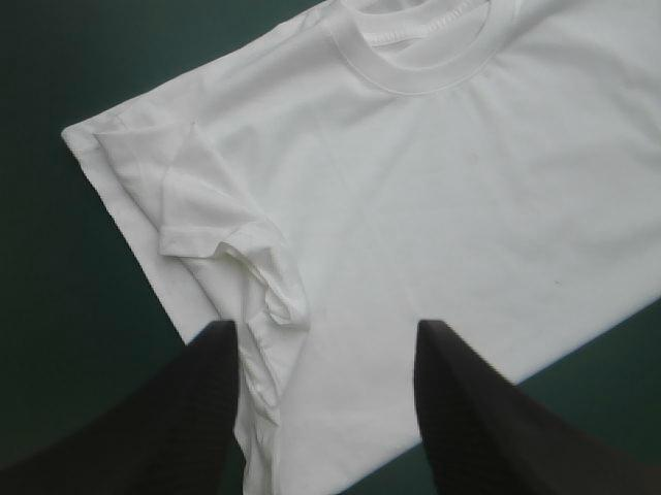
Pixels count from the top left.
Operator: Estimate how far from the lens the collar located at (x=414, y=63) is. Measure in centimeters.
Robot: 40.2 centimeters.
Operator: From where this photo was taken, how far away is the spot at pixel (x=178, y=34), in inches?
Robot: 15.8 inches.
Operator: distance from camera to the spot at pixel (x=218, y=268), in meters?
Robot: 0.350 meters.
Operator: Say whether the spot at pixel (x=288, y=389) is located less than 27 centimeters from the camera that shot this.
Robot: No.
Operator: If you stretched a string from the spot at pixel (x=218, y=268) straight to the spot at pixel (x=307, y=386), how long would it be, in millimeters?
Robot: 99 millimeters.
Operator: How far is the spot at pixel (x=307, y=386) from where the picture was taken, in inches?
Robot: 13.5 inches.
